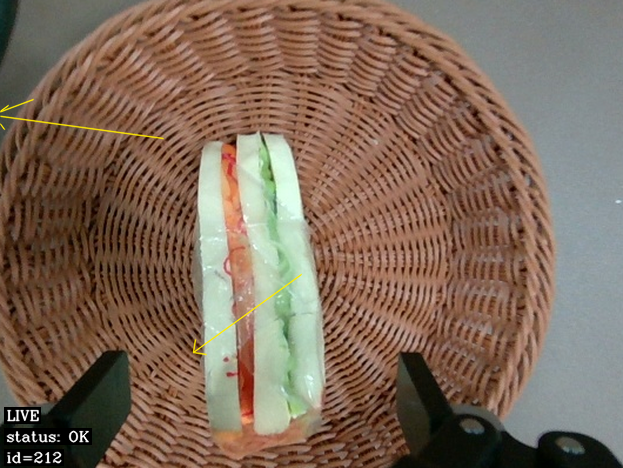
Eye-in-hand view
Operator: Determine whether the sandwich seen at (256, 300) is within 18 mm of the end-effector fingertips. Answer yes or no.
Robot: no
